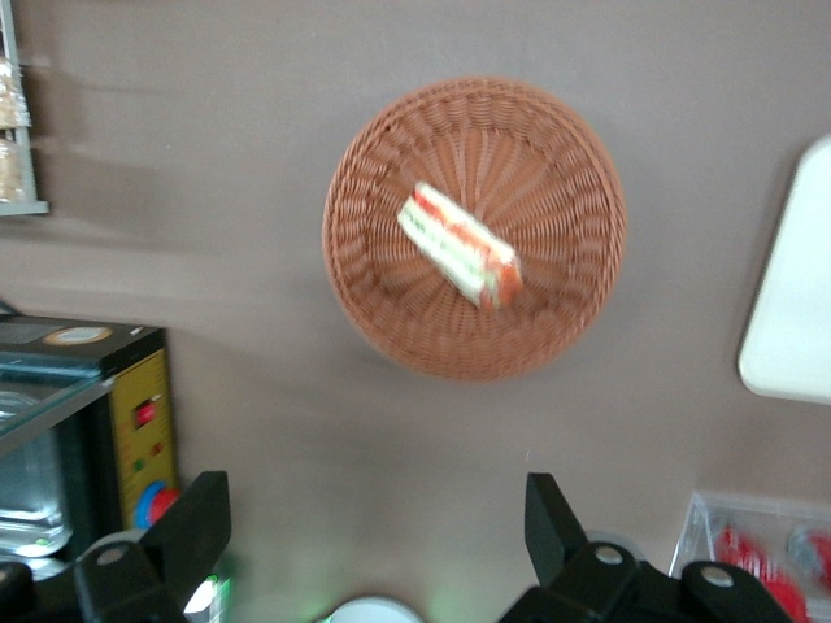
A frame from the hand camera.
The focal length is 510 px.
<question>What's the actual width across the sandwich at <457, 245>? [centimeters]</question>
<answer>About 5.3 centimeters across.</answer>
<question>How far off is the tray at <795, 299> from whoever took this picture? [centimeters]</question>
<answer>52.8 centimeters, roughly.</answer>
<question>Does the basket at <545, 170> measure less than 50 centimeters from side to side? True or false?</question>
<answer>True.</answer>
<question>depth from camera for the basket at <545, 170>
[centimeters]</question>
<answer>I'd estimate 50.6 centimeters.</answer>
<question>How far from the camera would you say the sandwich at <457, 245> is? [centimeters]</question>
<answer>44.3 centimeters or so.</answer>
